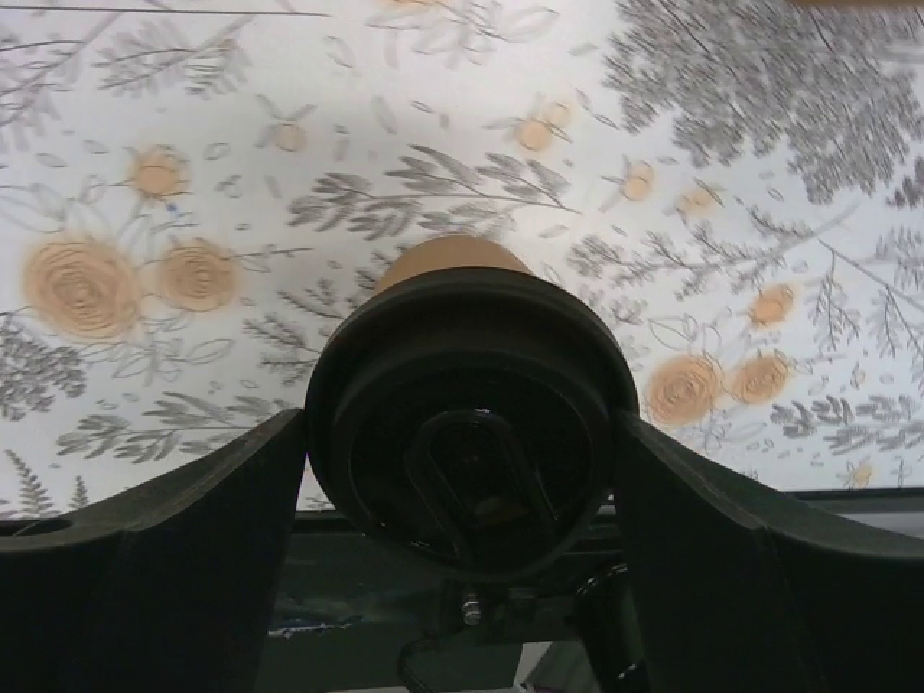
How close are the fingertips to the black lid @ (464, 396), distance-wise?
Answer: 1.7cm
